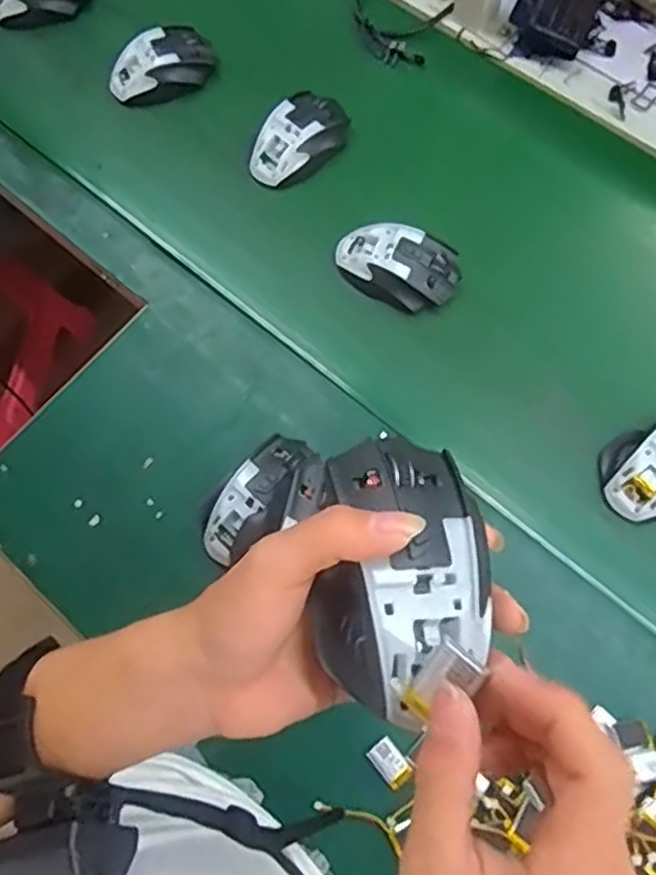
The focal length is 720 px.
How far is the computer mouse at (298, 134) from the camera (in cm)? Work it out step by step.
Opposite edges: (251, 177), (338, 103)
True size ≈ 11.7 cm
Size in the image = √((338 − 251)² + (177 − 103)²) = 114 px
Depth = focal length × true size ÷ size in the image = 720 × 11.7 ÷ 114 = 73.9 cm
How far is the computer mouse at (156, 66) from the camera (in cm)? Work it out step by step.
Opposite edges: (112, 67), (217, 67)
True size ≈ 11.5 cm
Size in the image = 217 − 112 = 105 px
Depth = focal length × true size ÷ size in the image = 720 × 11.5 ÷ 105 = 78.9 cm
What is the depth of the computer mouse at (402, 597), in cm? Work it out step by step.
Opposite edges: (400, 438), (400, 729)
True size ≈ 11.8 cm
Size in the image = 729 − 438 = 291 px
Depth = focal length × true size ÷ size in the image = 720 × 11.8 ÷ 291 = 29.2 cm
